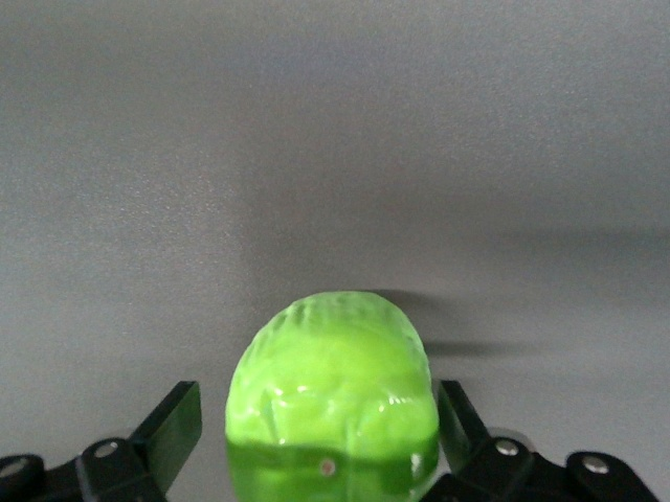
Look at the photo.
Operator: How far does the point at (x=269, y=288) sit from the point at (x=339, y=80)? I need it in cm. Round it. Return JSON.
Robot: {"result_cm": 9}
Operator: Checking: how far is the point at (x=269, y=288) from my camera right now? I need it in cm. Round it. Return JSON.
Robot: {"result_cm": 17}
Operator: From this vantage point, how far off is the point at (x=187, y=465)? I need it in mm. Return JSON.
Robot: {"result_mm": 184}
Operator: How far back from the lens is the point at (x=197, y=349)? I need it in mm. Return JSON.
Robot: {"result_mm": 178}
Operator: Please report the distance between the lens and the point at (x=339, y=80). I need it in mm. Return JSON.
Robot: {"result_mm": 162}
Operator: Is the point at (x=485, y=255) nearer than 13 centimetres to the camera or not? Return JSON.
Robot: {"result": false}
